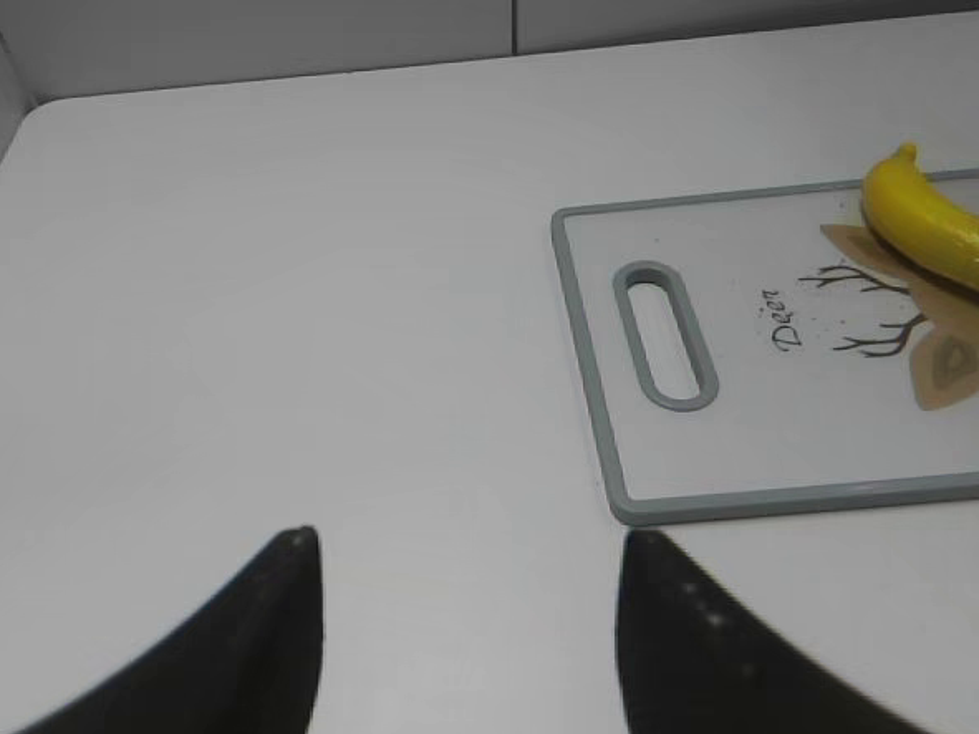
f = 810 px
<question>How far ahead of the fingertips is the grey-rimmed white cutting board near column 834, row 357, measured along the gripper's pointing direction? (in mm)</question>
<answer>Roughly 303 mm.</answer>
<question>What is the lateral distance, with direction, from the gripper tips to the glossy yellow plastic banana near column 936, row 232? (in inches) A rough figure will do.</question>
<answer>I'd say 10 in to the right.</answer>
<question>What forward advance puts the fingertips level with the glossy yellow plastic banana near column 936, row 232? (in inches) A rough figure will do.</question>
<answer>Around 13 in forward.</answer>
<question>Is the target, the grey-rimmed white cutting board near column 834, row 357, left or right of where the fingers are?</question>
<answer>Pretty sure it's right.</answer>
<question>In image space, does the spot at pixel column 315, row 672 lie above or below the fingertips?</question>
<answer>The spot at pixel column 315, row 672 appears below the fingertips in the frame.</answer>
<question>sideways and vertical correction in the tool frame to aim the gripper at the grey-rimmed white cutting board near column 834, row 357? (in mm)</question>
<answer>It's 194 mm to the right and 69 mm down in the gripper's frame.</answer>
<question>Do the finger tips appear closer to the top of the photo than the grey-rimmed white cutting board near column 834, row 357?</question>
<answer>No.</answer>
